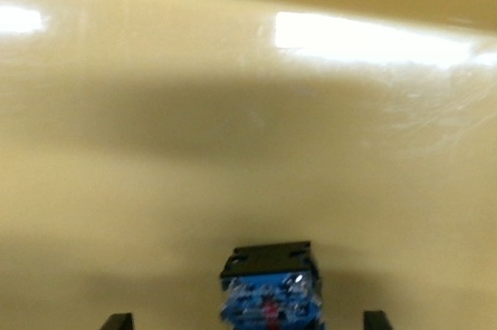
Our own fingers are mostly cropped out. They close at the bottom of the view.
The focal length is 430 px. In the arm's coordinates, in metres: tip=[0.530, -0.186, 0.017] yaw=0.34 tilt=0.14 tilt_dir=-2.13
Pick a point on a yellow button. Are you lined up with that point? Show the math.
Yellow button: at (273, 321)
Where the gripper would land: (248, 323)
Gap right in the picture ~ 0.011 m
Gap up in the picture ~ 0.007 m
Picture right, in the arm's axes = (cos(yaw), sin(yaw)) = (cos(0.34), sin(0.34)) = (0.943, 0.333)
Picture up, in the arm's axes = (-sin(yaw), cos(yaw)) = (-0.333, 0.943)
Move = gap right * picture right + gap up * picture up = 0.011 * (0.943, 0.333) + 0.007 * (-0.333, 0.943) = (0.008, 0.010) m
Target = tip + move = (0.530, -0.186) + (0.008, 0.010) = (0.538, -0.176) m
Distance to move = sqrt(0.008**2 + 0.010**2) = 0.013 m
Lined up (within 0.02 m)? 0.013 < 0.02, so yes
